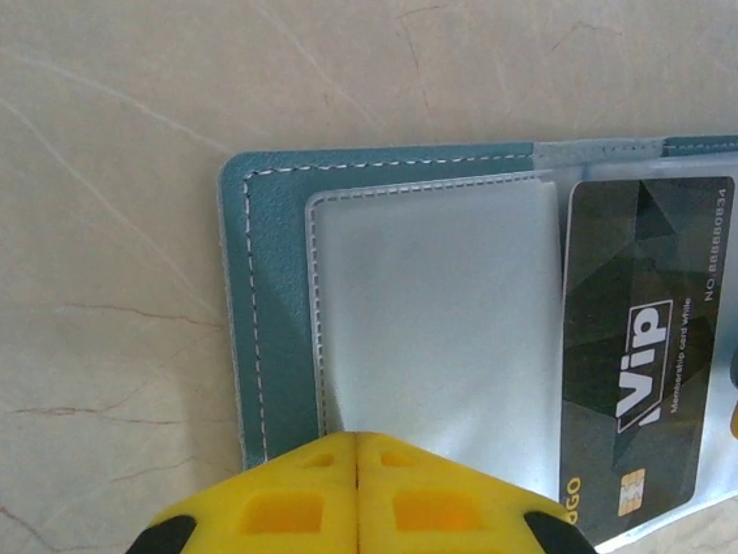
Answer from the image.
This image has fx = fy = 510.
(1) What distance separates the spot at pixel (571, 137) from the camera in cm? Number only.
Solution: 11.1
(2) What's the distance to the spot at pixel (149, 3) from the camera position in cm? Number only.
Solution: 7.2
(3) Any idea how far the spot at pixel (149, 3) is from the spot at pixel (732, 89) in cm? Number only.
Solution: 13.8
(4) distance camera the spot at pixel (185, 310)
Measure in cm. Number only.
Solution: 8.3
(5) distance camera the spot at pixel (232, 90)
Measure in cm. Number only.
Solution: 7.9
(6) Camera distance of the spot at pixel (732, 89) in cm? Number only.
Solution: 13.1
